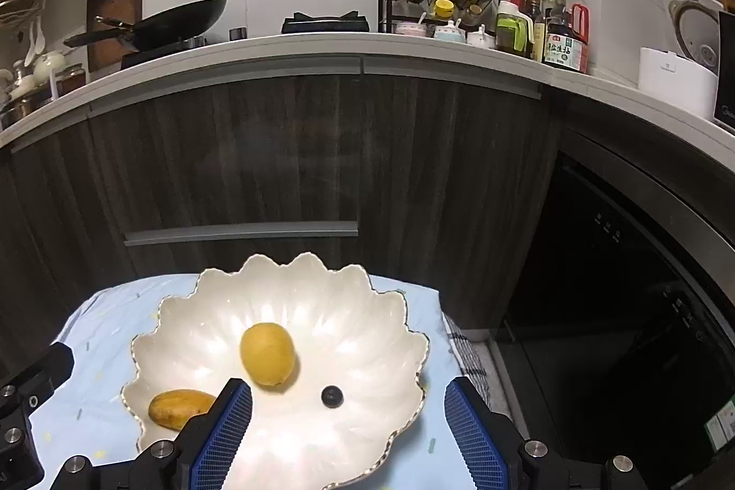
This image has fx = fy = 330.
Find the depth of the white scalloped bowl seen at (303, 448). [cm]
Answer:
27.1
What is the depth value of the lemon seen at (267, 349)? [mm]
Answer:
303
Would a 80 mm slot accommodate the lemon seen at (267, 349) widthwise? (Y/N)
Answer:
Y
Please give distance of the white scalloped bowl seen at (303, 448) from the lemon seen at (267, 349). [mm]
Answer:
98
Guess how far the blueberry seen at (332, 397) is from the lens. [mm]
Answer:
301
